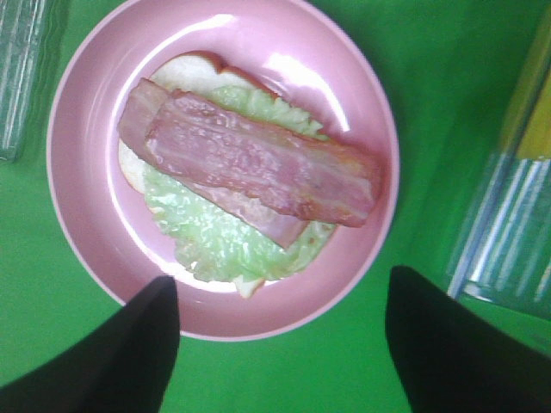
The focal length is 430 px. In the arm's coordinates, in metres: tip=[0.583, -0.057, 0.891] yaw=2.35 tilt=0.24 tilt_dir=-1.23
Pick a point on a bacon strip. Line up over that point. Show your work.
Bacon strip: pixel (306, 178)
Where the gripper would land: (320, 191)
Error right in the image ≈ -0.007 m
Error up in the image ≈ 0.007 m
Image right, in the arm's axes = (cos(yaw), sin(yaw)) = (cos(2.35), sin(2.35)) = (-0.703, 0.711)
Image up, in the arm's axes = (-sin(yaw), cos(yaw)) = (-0.711, -0.703)
Move = error right × image right + error up × image up = -0.007 × (-0.703, 0.711) + 0.007 × (-0.711, -0.703) = (0.000, -0.010) m
Goal = tip + move = (0.583, -0.057) + (0.000, -0.010) = (0.583, -0.067) m
Length of the move = √(0.000² + (-0.010)²) = 0.010 m
Lined up before moving (within 0.02 m)? 0.010 < 0.02, so yes
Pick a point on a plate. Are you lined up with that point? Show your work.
Plate: pixel (284, 42)
Where the gripper would land: (320, 191)
Error right in the image ≈ -0.026 m
Error up in the image ≈ 0.080 m
Image right, in the arm's axes = (cos(yaw), sin(yaw)) = (cos(2.35), sin(2.35)) = (-0.703, 0.711)
Image up, in the arm's axes = (-sin(yaw), cos(yaw)) = (-0.711, -0.703)
Move = error right × image right + error up × image up = -0.026 × (-0.703, 0.711) + 0.080 × (-0.711, -0.703) = (-0.039, -0.075) m
Goal = tip + move = (0.583, -0.057) + (-0.039, -0.075) = (0.544, -0.132) m
Length of the move = √((-0.039)² + (-0.075)²) = 0.085 m
Lined up (within 0.02 m)? 0.085 ≥ 0.02, so no
